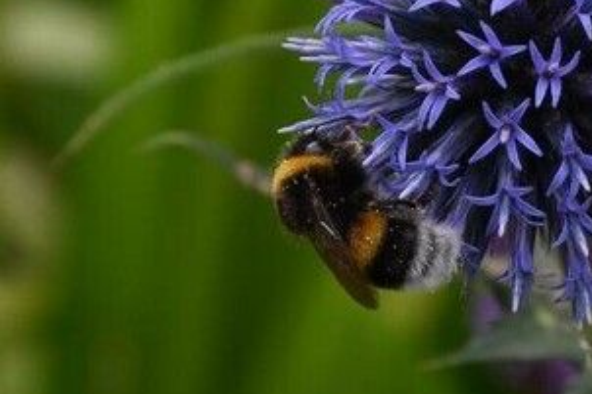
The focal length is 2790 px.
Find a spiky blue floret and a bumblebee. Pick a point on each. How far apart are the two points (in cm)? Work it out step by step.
Spiky blue floret: pixel (545, 67), depth: about 21.6 cm
Bumblebee: pixel (359, 220), depth: about 22.8 cm
Offset across the image: about 1.9 cm
Depth offset = 22.8 - 21.6 = 1.2 cm
Distance = sqrt(offset across the image^2 + depth offset^2) = sqrt(1.9^2 + 1.2^2) = 2.2 cm
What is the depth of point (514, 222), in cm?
22.3
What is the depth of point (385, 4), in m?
0.224
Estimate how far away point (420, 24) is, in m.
0.224
